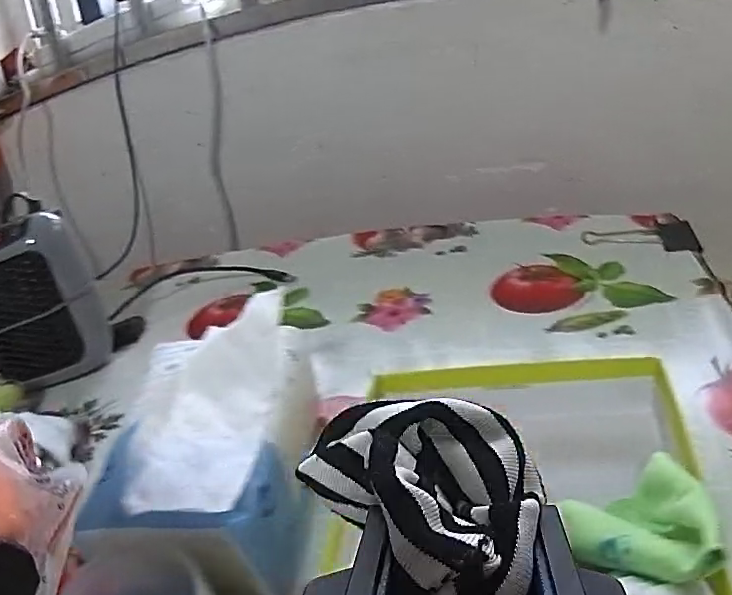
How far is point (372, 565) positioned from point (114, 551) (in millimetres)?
173

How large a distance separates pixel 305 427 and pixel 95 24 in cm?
61.2

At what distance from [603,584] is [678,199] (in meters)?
0.578

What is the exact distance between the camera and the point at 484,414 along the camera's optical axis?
123 mm

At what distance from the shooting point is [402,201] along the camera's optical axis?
652 mm

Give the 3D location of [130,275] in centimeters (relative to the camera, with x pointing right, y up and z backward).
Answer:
(-24.7, 2.8, -61.2)

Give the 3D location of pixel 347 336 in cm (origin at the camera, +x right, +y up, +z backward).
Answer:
(-1.3, -2.7, -42.5)

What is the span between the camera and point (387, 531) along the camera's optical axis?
10.3 cm

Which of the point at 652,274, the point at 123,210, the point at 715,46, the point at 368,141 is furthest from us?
the point at 123,210

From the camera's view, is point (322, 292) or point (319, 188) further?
point (319, 188)

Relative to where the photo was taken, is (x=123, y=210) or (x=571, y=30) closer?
(x=571, y=30)

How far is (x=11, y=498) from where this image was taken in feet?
0.397

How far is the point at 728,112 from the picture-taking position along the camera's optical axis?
0.507 meters

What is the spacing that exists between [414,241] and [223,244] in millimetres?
304

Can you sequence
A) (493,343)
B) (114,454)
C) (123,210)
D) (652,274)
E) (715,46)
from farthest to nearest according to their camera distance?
1. (123,210)
2. (715,46)
3. (652,274)
4. (493,343)
5. (114,454)

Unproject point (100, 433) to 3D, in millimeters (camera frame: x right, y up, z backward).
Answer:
(-185, -88, -389)

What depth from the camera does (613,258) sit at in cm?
44.2

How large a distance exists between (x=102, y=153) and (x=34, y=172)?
133mm

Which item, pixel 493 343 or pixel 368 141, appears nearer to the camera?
pixel 493 343

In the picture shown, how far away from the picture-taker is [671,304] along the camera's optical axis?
37.7cm

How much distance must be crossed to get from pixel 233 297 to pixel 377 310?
139 millimetres

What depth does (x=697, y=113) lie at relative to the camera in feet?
1.697

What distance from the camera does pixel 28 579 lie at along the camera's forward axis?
0.375 feet
